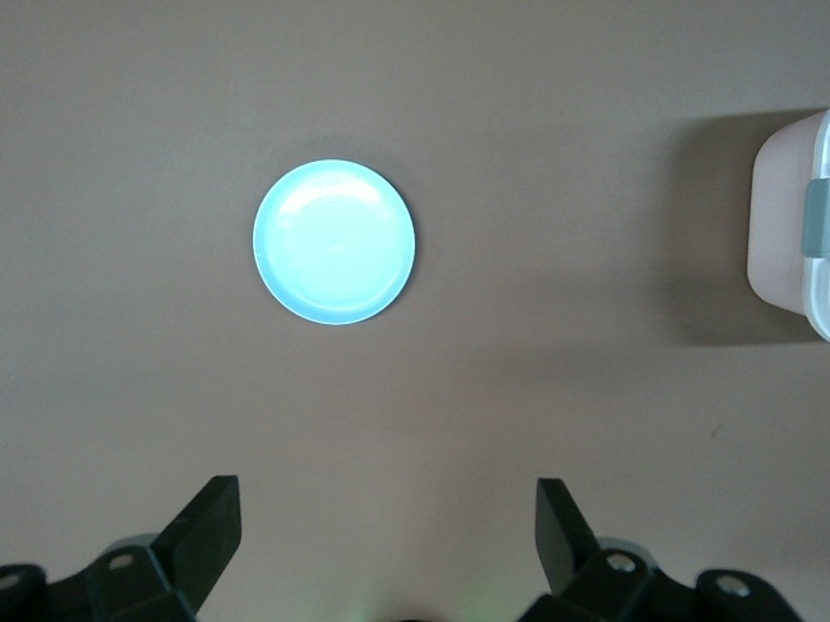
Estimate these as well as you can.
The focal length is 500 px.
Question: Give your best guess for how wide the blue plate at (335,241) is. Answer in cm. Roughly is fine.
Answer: 19cm.

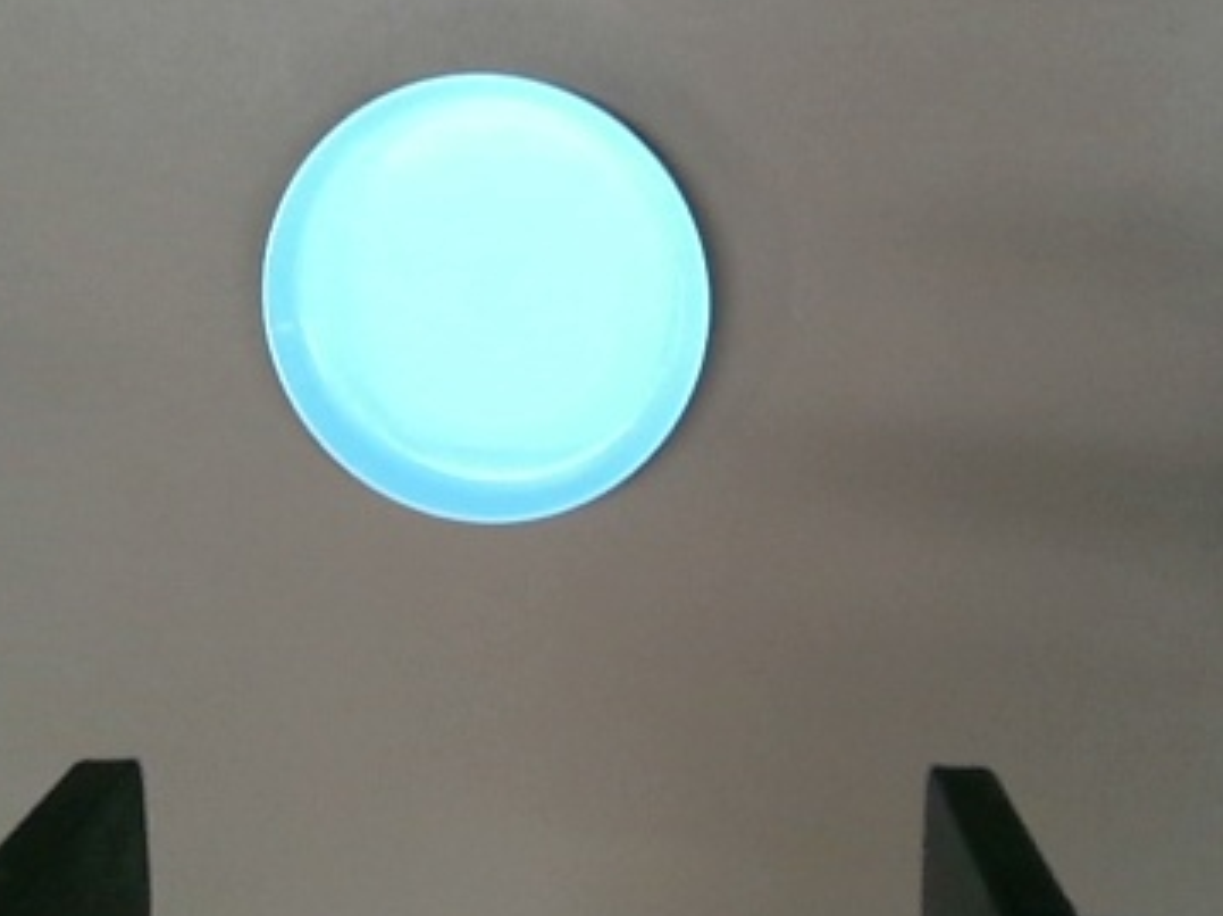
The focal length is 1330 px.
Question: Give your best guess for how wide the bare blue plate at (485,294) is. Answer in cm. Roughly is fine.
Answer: 19cm.

